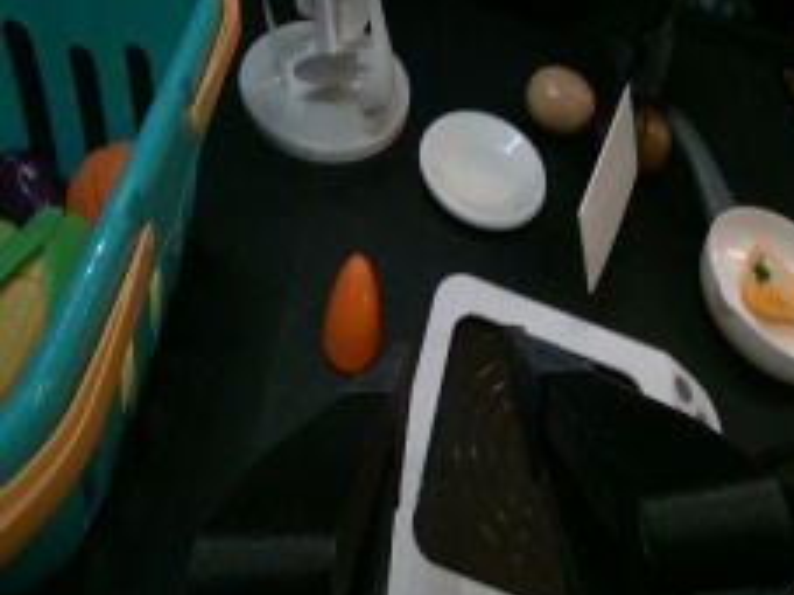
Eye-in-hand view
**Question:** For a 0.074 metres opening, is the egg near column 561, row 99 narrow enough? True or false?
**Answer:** True

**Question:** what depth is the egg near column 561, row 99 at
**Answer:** About 0.439 metres

